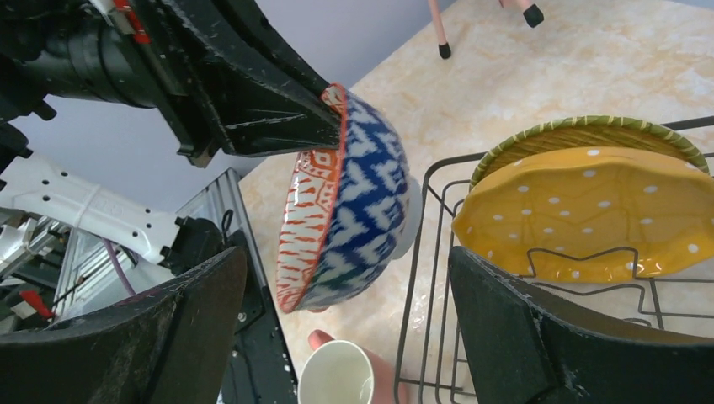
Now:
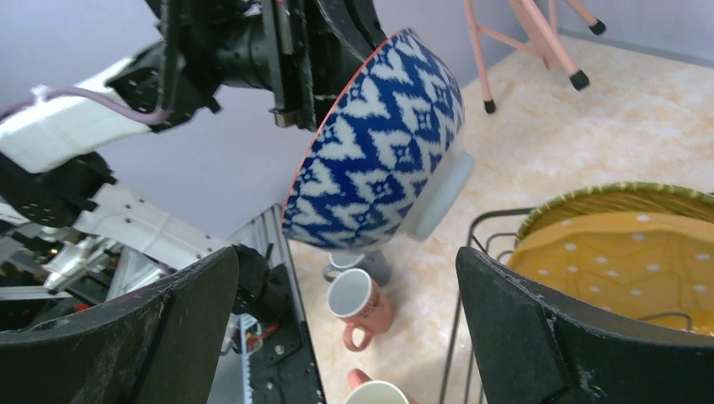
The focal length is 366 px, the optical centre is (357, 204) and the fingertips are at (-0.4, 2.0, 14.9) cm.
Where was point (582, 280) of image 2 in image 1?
[536, 223]
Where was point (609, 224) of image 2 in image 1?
[560, 161]
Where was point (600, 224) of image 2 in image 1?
[551, 162]
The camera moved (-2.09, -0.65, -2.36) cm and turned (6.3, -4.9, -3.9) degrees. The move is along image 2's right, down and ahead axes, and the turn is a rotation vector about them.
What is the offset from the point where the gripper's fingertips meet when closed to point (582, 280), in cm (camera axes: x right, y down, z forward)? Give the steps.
In image 1: (536, 223)
Lens distortion: small
Corrected for the turn = (536, 223) rotated by (-6.3, 4.9, 3.9) degrees = (576, 280)
Parallax in x = 576 - 582 = -6 px, too small to triangulate
Depth by eye ≈ 31.9 cm
Right of the camera ≈ 19.9 cm
Down from the camera ≈ 6.7 cm
From the fingertips = (right, down, depth) - fingertips = (19.9, 6.7, 31.9) - (-0.4, 2.0, 14.9) = (20.3, 4.7, 17.0) cm
Would closing now pinch that exact spot? no
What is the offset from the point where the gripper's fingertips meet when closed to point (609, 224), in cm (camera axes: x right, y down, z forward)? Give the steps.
In image 1: (560, 161)
Lens distortion: small
Corrected for the turn = (560, 161) rotated by (-6.3, 4.9, 3.9) degrees = (603, 216)
Parallax in y = 216 - 224 = -8 px, too small to triangulate
Depth by eye ≈ 24.8 cm
Right of the camera ≈ 17.3 cm
Down from the camera ≈ 1.4 cm
From the fingertips = (right, down, depth) - fingertips = (17.3, 1.4, 24.8) - (-0.4, 2.0, 14.9) = (17.7, -0.6, 9.9) cm
Would closing now pinch that exact spot? no
